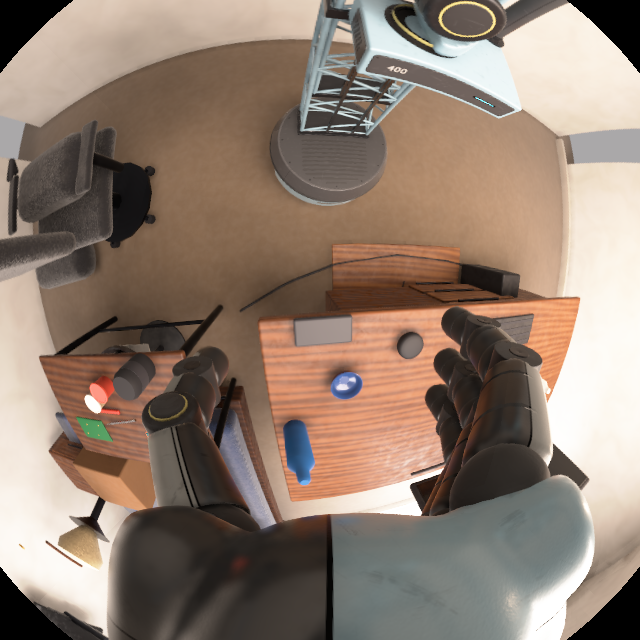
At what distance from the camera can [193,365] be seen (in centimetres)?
12.7

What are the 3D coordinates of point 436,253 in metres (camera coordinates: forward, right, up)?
(1.486, 0.793, 0.453)

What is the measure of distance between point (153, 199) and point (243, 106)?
792 mm

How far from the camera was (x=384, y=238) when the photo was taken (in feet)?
4.665

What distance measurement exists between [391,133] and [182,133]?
4.315ft

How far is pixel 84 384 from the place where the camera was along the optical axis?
0.691 meters

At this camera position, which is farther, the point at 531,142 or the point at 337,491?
the point at 531,142

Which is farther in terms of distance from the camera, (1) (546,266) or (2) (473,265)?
(1) (546,266)

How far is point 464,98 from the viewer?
0.921 feet

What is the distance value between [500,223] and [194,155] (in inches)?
89.05

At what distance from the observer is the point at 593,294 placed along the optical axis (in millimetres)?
1376

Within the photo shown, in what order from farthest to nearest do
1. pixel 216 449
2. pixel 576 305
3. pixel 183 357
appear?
pixel 576 305 > pixel 183 357 > pixel 216 449

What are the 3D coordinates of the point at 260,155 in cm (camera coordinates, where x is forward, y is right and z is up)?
(115.5, -34.4, 95.0)

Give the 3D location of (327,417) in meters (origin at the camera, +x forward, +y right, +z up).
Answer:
(0.874, 0.028, -0.370)

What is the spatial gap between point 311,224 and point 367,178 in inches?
17.38

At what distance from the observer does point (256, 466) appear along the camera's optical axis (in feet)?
5.245

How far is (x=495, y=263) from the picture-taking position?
159.7 centimetres

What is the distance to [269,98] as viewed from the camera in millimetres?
1025

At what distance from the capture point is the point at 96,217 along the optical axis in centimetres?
64.5

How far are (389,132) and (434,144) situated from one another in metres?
0.348

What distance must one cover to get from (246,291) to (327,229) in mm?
605

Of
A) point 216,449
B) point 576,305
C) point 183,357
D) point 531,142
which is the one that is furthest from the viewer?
point 531,142

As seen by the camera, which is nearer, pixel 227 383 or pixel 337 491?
pixel 337 491
